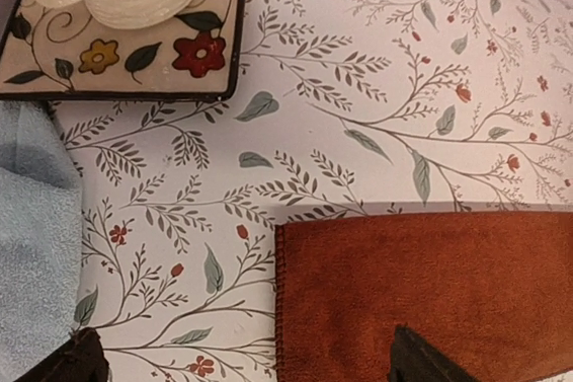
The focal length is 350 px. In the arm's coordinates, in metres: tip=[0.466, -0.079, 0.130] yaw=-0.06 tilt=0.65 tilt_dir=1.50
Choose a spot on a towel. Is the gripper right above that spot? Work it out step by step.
Towel: at (2, 254)
Where the gripper would land: (245, 295)
Error right in the picture ≈ -0.169 m
Error up in the picture ≈ 0.020 m
Picture right, in the arm's axes = (cos(yaw), sin(yaw)) = (cos(-0.06), sin(-0.06)) = (0.998, -0.060)
Picture up, in the arm's axes = (-sin(yaw), cos(yaw)) = (0.060, 0.998)
Move = error right × picture right + error up × picture up = -0.169 × (0.998, -0.060) + 0.020 × (0.060, 0.998) = (-0.167, 0.030) m
Goal = tip + move = (0.466, -0.079) + (-0.167, 0.030) = (0.299, -0.049) m
Distance to move = √((-0.167)² + 0.030²) = 0.170 m
Lined up (within 0.02 m)? 0.170 ≥ 0.02, so no
